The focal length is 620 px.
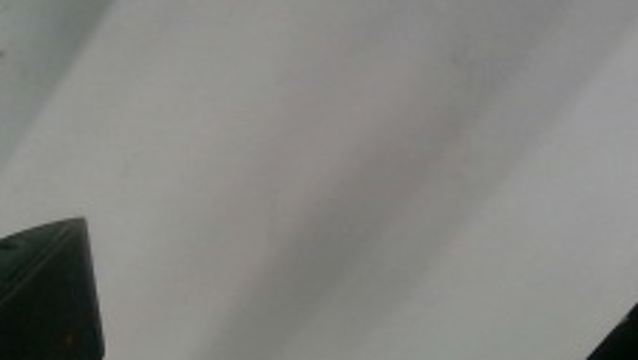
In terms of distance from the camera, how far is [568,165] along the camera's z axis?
0.692ft

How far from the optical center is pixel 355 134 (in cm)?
21.4

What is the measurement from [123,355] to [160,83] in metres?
0.102

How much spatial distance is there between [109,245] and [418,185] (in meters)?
0.113

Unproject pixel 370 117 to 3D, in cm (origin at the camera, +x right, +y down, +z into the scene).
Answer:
(1.8, -2.1, 21.2)

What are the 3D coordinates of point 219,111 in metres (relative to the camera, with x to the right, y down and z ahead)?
(-0.034, -0.023, 0.215)

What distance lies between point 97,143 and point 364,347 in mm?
120

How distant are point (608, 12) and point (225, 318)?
170mm

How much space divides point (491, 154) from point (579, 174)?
0.103ft

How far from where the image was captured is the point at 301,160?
217 millimetres

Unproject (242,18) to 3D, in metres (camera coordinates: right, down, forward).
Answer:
(-0.026, -0.054, 0.209)

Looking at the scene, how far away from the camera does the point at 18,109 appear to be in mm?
215

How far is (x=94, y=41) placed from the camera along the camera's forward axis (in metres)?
0.211

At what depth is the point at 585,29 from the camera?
0.671 ft

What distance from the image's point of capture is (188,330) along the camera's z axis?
0.227 meters

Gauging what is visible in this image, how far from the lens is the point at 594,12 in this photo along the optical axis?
204 millimetres

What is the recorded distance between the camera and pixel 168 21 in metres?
0.209

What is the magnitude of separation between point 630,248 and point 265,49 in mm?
143
